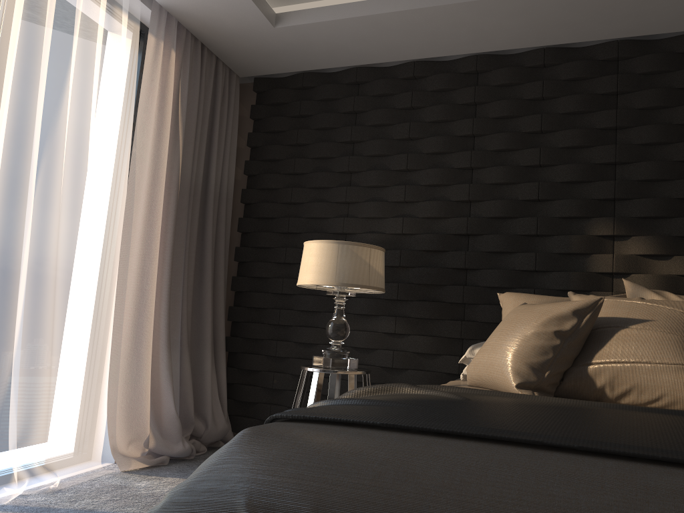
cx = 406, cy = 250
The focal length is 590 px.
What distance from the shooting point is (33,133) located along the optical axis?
8.05ft

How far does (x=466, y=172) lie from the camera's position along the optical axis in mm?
3484

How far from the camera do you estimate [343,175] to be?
3773mm

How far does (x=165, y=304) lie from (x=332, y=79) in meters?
1.79

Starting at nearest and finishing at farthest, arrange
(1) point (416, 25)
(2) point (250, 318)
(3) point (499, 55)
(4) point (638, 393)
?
1. (4) point (638, 393)
2. (1) point (416, 25)
3. (3) point (499, 55)
4. (2) point (250, 318)

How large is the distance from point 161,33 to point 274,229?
52.1 inches

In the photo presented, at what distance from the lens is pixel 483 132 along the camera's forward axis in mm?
3453

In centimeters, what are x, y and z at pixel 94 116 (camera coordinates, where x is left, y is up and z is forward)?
(149, 64, 282)

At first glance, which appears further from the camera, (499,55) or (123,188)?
(499,55)

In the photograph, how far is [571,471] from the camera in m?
1.13

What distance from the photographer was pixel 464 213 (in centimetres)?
345

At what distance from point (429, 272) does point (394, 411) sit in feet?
6.43

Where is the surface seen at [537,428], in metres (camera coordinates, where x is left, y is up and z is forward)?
(-0.30, -0.41, 1.34)

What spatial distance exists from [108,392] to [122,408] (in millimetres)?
140

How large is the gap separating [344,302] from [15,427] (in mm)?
1511

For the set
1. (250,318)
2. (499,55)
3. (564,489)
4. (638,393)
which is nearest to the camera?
(564,489)

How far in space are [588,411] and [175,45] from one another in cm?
304

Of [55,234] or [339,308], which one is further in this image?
[339,308]

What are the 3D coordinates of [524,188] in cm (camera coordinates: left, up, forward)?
(-66, 35, 332)

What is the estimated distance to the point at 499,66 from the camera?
350cm

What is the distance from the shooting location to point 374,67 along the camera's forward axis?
3798 millimetres

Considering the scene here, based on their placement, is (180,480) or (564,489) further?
(180,480)

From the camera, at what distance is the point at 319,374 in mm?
3167
